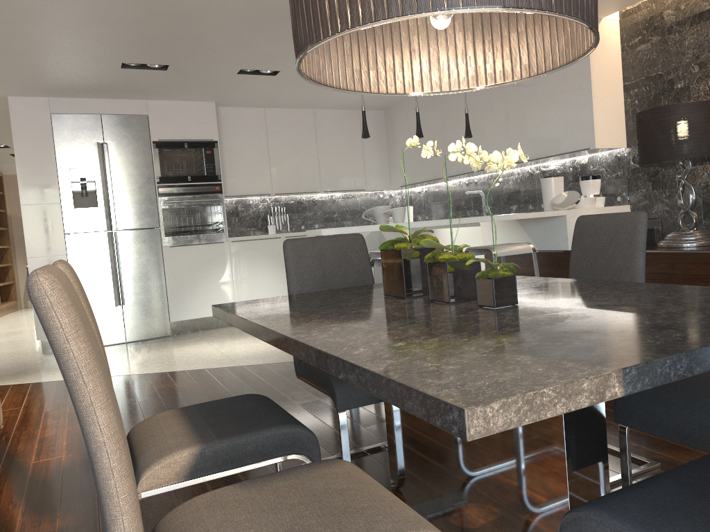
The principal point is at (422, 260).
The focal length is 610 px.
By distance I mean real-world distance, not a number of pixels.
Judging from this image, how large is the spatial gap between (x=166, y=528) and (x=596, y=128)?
4.44 metres

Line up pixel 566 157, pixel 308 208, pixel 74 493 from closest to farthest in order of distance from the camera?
pixel 74 493 → pixel 566 157 → pixel 308 208

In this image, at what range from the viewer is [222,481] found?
8.18ft

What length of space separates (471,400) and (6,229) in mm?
12649

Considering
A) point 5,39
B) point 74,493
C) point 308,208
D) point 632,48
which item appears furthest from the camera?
point 308,208

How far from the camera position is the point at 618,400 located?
1755 millimetres

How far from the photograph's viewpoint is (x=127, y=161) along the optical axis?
628 cm

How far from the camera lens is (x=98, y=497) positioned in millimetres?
797

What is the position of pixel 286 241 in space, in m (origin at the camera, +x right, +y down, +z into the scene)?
(-0.57, -0.08, 2.55)

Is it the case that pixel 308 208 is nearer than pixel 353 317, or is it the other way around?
pixel 353 317

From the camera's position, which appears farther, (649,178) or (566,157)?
(566,157)

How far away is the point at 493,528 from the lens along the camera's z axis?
154cm

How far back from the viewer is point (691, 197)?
4140 mm

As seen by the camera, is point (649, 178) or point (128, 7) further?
point (649, 178)

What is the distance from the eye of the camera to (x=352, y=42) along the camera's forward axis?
143 centimetres

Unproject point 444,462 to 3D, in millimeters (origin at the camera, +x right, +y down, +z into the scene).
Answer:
(64, 573, 1725)

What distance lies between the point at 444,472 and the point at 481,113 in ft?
16.0

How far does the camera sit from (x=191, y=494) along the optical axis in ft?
7.82

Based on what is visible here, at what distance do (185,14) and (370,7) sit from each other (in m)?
3.33

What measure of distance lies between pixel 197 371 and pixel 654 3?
14.7ft

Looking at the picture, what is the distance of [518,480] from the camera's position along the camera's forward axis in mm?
1423

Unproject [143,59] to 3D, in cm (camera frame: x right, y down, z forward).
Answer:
(-228, -164, 499)

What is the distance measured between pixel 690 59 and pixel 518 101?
158 centimetres
